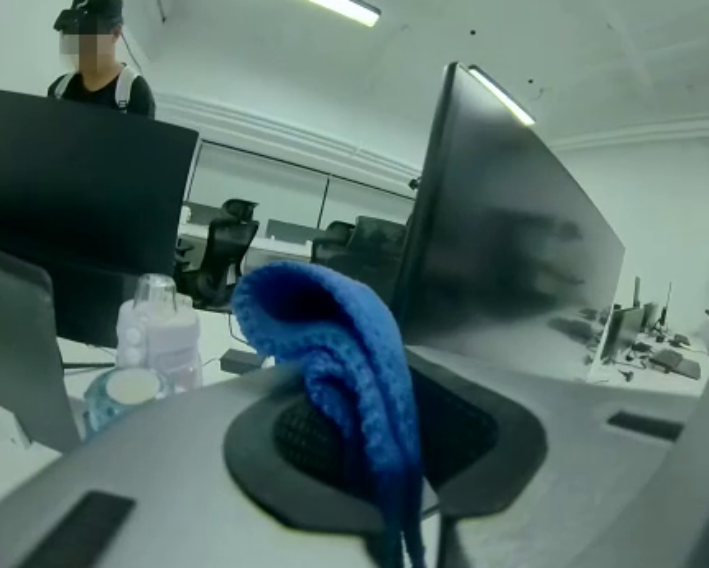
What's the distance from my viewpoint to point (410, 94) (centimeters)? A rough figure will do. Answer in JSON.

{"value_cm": 273}

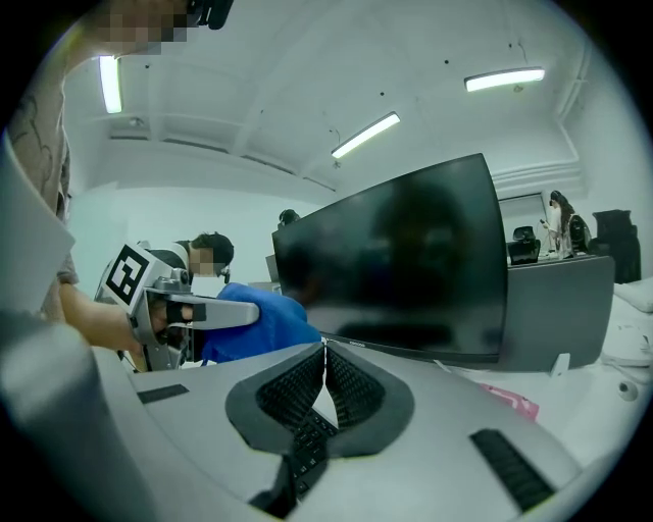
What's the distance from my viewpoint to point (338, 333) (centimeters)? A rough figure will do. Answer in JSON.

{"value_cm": 39}

